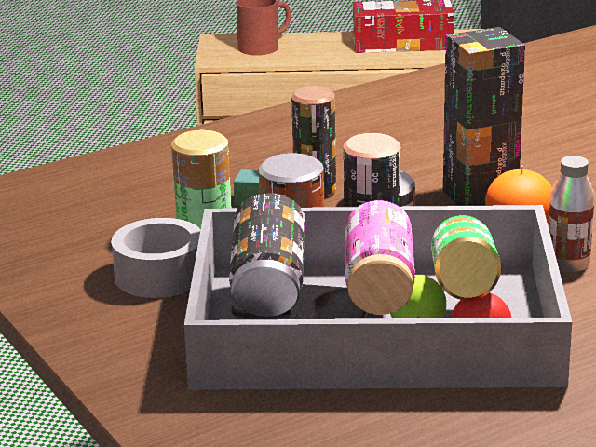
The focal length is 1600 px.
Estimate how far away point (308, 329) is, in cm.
157.1
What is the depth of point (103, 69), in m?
4.203
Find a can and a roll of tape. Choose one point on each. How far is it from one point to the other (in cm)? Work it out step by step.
Can: at (465, 258), depth ~ 160.0 cm
Roll of tape: at (151, 267), depth ~ 175.9 cm
Offset across the image ~ 32.9 cm
Depth offset = 175.9 - 160.0 = 15.9 cm
Total distance = sqrt(offset across the image**2 + depth offset**2) = sqrt(32.9**2 + 15.9**2) = 36.5 cm
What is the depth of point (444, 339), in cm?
157.2
